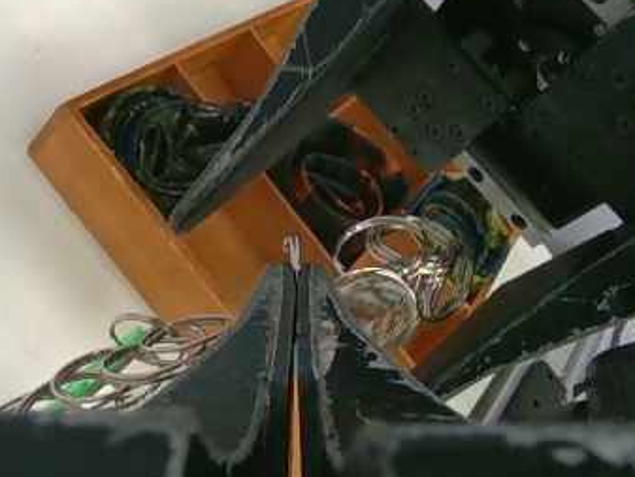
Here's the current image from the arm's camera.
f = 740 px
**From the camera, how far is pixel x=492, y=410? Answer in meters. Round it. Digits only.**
0.57

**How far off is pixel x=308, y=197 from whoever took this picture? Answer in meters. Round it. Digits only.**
0.44

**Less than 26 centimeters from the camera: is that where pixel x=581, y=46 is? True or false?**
True.

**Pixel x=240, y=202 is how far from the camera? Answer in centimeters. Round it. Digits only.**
46

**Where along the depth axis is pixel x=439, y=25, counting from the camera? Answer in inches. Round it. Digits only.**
8

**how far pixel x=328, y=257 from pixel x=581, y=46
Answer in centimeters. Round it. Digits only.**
28

